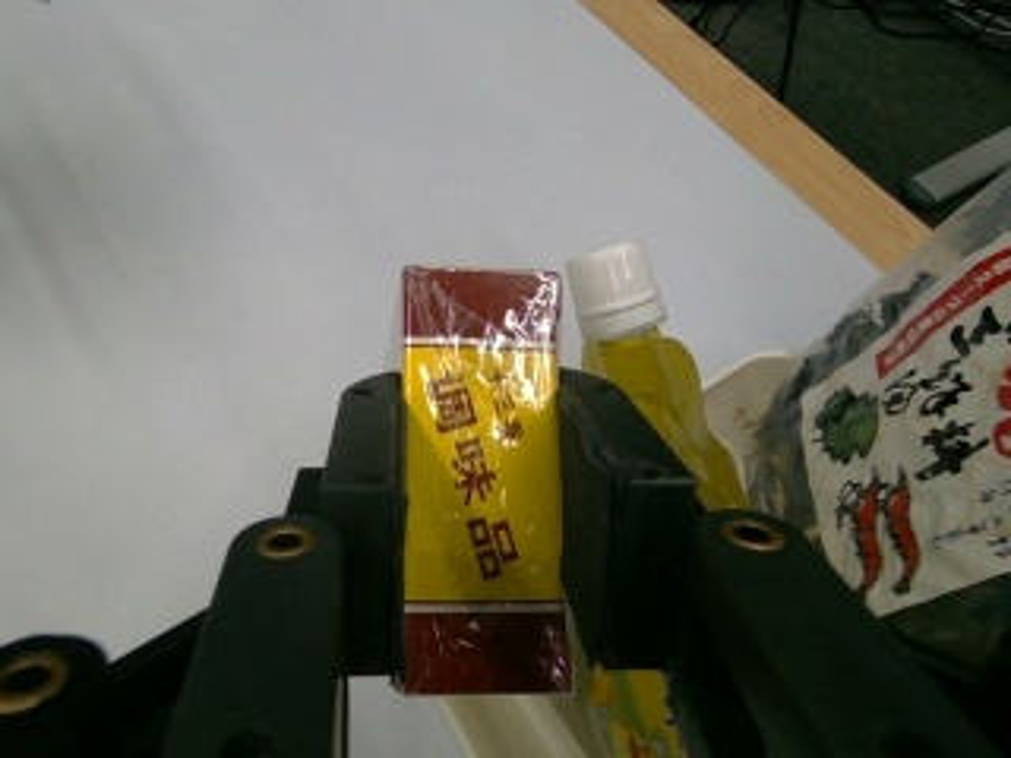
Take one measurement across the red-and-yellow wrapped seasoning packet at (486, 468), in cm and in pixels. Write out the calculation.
True span ≈ 6.0 cm
Edges: (486, 273), (486, 693)
Apparent span = 693 − 273 = 420 px
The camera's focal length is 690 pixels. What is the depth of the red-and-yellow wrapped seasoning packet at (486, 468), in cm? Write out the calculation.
Depth = focal length × true span ÷ apparent span = 690 × 6.0 ÷ 420 = 9.9 cm
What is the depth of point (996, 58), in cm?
147.7
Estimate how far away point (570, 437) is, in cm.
9.1
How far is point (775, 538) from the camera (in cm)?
7.0
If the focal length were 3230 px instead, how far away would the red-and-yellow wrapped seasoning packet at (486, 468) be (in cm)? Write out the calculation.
Depth = focal length × true span ÷ apparent span = 3230 × 6.0 ÷ 420 = 46.1 cm
